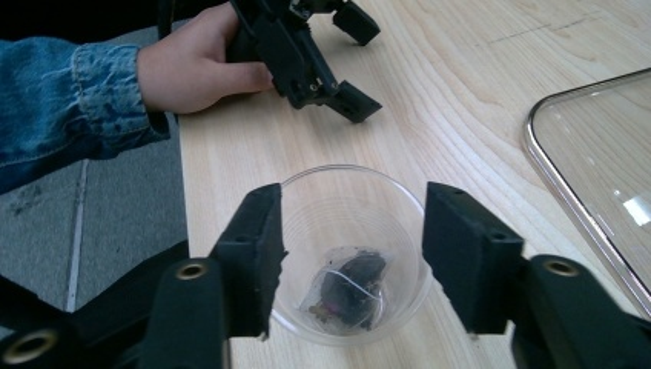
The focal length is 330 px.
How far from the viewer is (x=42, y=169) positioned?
0.831 ft

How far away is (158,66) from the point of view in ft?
0.797

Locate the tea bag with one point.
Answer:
[347, 291]

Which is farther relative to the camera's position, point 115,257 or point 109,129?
point 115,257

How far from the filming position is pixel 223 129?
27.7 centimetres

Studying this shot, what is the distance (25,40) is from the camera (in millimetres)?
230

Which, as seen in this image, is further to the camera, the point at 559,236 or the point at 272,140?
the point at 272,140

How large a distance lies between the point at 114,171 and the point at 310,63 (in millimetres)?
1144

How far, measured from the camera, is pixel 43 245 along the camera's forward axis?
1.001 meters

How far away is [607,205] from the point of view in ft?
0.701

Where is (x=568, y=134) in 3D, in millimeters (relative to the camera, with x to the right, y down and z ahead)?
(179, -36, 243)

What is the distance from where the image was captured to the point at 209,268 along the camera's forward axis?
67 millimetres

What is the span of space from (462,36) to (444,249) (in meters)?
0.285

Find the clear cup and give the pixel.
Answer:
[349, 254]

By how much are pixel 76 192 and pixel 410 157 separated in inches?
48.01

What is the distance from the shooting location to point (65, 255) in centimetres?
97.8

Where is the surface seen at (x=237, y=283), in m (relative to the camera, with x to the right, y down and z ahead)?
(-0.019, 0.021, 0.072)

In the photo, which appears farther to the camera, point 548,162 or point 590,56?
point 590,56

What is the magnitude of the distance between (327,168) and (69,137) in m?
0.191
